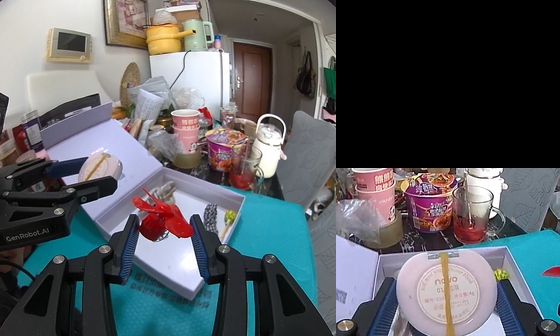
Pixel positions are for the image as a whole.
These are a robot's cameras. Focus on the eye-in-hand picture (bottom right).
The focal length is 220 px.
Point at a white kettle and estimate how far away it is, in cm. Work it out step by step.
Location: (483, 176)
Edges: (465, 173), (500, 175)
Span in the image = sqrt((500 - 465)^2 + (175 - 173)^2) = 35 px
Actual span: about 8.5 cm
Distance from the camera = focal length * actual span / span in the image = 220 * 8.5 / 35 = 53.4 cm
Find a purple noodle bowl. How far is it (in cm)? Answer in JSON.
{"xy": [431, 201], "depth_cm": 47.2}
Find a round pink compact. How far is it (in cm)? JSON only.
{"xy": [417, 299], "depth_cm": 10.7}
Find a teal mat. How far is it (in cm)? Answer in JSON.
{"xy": [552, 247], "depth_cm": 44.2}
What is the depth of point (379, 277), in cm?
33.0
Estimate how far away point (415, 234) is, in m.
0.520
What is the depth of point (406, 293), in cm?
10.8
